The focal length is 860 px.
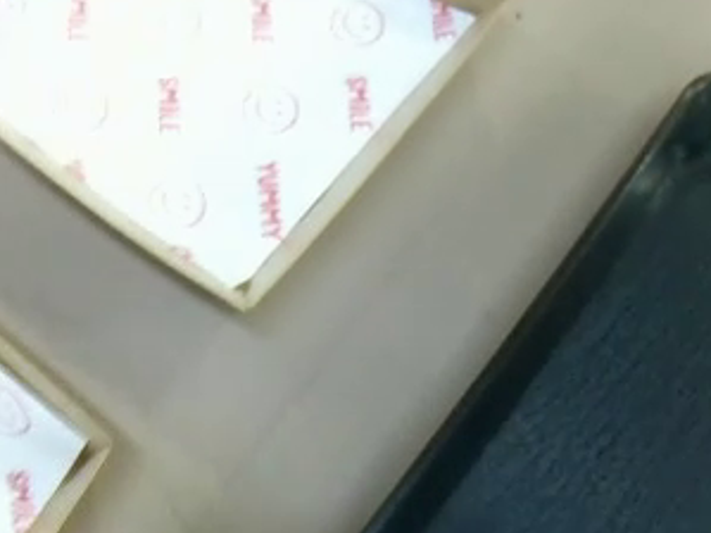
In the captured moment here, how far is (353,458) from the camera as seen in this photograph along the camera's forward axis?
256 mm

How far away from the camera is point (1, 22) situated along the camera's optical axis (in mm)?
262

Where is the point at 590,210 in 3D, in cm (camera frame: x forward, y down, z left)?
(28.7, -2.0, -8.0)

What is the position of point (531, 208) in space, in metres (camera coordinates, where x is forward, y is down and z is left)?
(0.284, -0.020, -0.059)

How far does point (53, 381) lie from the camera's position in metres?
0.248

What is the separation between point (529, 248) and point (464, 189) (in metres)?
0.029

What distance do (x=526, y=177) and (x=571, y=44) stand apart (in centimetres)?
5.8

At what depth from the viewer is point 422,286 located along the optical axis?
10.70 inches

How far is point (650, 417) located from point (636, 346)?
0.024 metres

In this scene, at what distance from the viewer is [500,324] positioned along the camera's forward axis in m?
0.272

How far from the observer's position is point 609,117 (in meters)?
0.298

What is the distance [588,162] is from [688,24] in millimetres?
81

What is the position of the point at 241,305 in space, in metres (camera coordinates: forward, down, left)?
(0.257, 0.012, 0.034)

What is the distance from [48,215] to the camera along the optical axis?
26.1 cm

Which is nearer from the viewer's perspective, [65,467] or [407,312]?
[65,467]

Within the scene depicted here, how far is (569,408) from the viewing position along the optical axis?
264 mm

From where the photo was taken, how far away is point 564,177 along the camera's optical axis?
0.947 feet

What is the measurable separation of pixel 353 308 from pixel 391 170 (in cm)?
4.8

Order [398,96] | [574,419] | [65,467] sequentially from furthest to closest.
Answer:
[398,96]
[574,419]
[65,467]

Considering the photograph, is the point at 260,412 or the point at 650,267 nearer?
the point at 260,412

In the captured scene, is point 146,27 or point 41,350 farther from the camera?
point 146,27

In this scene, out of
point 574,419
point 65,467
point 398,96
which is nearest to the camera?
point 65,467

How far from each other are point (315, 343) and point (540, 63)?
0.426 ft
